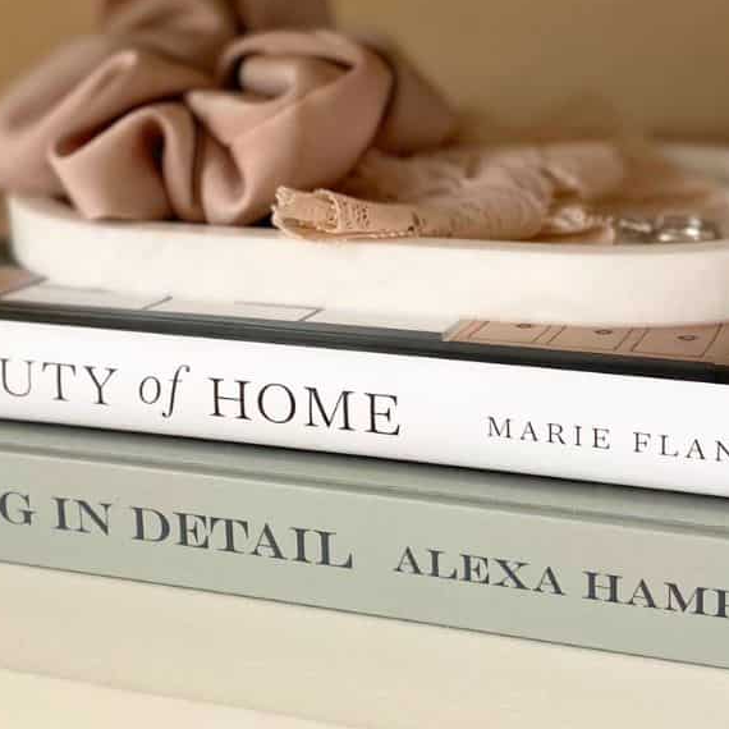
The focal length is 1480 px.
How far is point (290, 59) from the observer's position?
0.46 metres

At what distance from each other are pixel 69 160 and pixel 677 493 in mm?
197

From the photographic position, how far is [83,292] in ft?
1.45

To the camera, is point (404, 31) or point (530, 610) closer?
point (530, 610)

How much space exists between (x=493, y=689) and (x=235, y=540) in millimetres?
83

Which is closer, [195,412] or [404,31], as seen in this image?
[195,412]

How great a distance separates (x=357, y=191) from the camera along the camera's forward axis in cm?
47

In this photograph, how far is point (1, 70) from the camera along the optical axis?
0.97 m

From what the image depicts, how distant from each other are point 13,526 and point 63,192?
0.11 m

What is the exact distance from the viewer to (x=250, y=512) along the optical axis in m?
0.40

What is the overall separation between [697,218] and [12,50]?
24.2 inches

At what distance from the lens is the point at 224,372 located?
40 centimetres

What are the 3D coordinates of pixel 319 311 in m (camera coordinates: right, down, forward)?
(-0.01, -0.01, 0.41)

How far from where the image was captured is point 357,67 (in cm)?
45

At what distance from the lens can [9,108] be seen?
0.47 meters

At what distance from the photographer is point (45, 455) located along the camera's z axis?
417 mm

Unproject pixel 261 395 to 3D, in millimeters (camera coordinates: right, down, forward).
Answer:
(-28, 8, 397)

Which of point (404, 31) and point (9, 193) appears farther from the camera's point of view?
point (404, 31)

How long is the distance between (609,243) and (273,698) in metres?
0.17

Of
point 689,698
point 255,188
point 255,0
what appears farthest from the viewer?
point 255,0

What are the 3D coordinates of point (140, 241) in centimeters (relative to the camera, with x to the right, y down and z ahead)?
(-7, -4, 43)

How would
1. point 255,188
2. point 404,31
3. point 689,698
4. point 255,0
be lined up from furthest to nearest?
point 404,31 > point 255,0 > point 255,188 > point 689,698

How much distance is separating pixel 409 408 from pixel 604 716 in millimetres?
88
